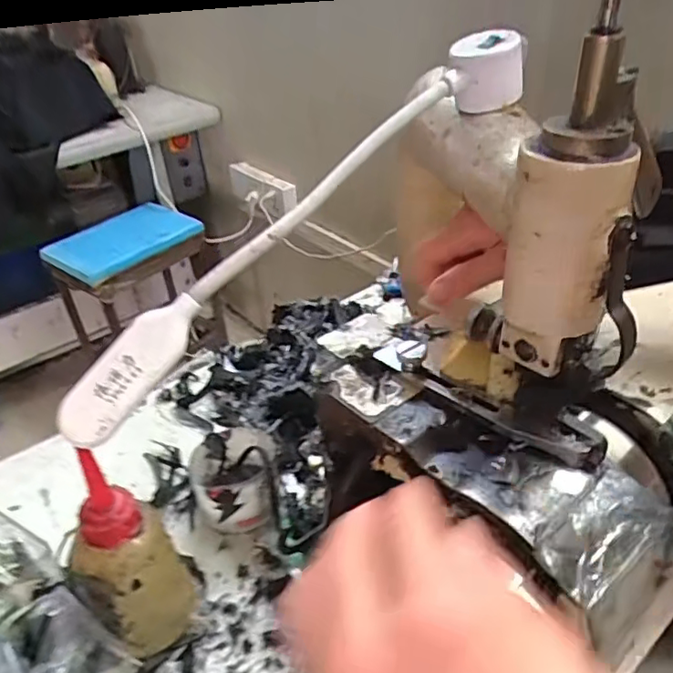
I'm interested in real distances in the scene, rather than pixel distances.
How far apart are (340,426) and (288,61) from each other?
85.6cm

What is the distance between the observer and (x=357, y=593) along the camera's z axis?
0.17 m

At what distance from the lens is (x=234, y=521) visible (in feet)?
1.47

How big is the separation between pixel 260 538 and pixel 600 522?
0.841ft

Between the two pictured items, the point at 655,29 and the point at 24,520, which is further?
the point at 24,520

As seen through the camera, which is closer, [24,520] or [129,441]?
[24,520]

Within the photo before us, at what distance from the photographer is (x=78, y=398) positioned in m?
0.28

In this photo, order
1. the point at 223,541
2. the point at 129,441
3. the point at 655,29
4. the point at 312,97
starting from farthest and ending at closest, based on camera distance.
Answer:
the point at 312,97
the point at 129,441
the point at 223,541
the point at 655,29

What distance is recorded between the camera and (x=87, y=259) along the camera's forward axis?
128.5 cm

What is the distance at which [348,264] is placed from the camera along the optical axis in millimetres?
1284

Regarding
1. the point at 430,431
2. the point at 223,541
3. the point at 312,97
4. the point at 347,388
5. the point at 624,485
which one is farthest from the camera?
the point at 312,97

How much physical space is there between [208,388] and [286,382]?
0.294 feet

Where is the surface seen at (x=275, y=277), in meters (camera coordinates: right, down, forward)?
(-0.160, -0.155, 1.546)

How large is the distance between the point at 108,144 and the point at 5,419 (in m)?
0.82

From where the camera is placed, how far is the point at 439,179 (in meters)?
0.39

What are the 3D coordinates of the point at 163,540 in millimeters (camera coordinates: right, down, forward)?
(-106, 125, 360)

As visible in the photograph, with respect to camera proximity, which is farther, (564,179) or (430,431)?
(430,431)

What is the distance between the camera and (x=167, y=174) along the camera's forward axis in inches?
64.10

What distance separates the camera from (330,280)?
4.618 ft

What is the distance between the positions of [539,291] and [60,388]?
64.13 inches

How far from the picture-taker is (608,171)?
240 millimetres

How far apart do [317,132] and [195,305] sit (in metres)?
1.00

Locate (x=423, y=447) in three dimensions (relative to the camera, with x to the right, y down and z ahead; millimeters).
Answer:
(51, 65, 343)
